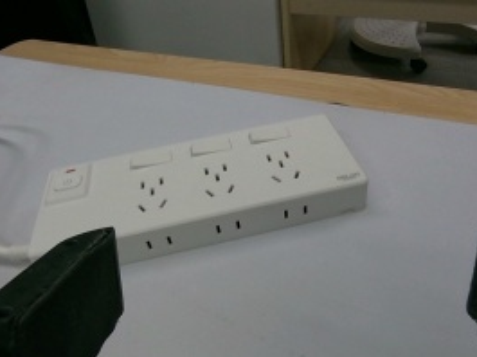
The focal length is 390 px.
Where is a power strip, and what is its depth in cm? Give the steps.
Location: (189, 193)
Endpoints: (35, 227), (355, 161)
Size in the image = √((355 - 35)² + (227 - 161)²) = 327 px
True size ≈ 21.1 cm
Depth = focal length × true size / size in the image = 390 × 21.1 / 327 = 25.2 cm
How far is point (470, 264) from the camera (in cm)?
22.3
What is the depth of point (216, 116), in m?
0.365
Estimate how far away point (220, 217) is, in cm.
24.0
